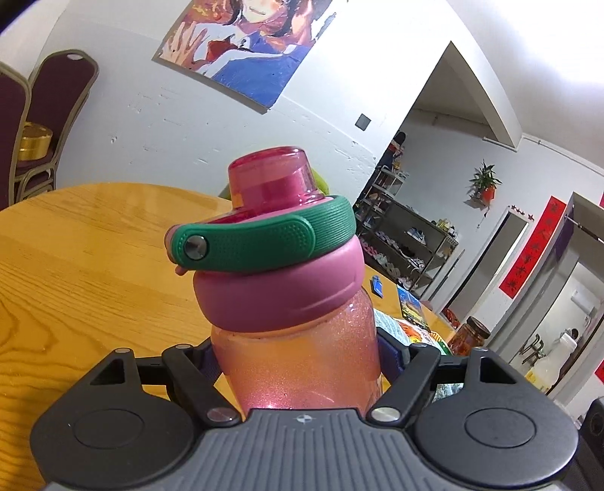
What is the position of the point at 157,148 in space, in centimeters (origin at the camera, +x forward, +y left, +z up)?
(125.2, 77.4, 63.2)

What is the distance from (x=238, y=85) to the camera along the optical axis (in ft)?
4.01

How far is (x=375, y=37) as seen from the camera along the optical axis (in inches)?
50.06

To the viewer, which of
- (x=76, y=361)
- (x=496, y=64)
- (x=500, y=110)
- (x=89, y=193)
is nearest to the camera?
(x=76, y=361)

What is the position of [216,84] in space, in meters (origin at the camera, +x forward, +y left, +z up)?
(1.186, 0.453, 0.955)

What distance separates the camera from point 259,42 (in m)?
1.12

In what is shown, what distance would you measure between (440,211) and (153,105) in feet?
9.51

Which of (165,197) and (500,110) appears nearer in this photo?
(165,197)

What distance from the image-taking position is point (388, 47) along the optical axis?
1337 mm

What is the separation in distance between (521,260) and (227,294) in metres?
2.86

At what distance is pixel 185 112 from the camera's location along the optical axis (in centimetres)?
121.1

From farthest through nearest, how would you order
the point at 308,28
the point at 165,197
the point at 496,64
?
the point at 496,64, the point at 308,28, the point at 165,197

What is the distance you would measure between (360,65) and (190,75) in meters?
1.00

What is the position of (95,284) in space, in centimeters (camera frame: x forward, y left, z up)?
(20.3, 18.9, -1.6)

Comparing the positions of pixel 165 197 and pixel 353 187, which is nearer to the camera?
pixel 165 197

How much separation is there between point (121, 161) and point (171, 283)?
1.38 meters

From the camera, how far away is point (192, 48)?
102.1cm

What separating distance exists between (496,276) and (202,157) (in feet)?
8.69

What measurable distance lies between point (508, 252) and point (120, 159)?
3.14 metres

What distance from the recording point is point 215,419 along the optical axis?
58 mm

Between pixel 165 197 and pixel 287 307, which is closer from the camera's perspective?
pixel 287 307

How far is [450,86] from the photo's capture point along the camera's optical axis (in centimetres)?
231.8

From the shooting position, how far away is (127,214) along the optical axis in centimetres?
33.9
